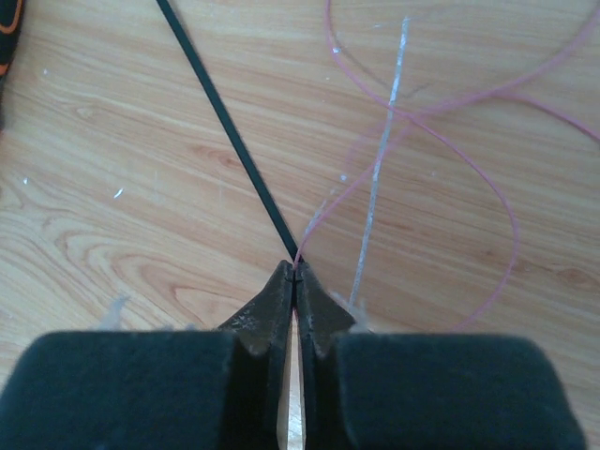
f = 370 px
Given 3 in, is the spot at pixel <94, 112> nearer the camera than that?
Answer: No.
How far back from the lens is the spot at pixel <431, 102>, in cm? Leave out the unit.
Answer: 14.3
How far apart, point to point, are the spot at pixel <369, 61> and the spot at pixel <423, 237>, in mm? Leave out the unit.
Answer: 75
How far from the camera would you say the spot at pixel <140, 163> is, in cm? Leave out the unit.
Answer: 18.1
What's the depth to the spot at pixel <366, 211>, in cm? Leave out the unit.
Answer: 15.2
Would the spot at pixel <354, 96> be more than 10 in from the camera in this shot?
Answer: No.
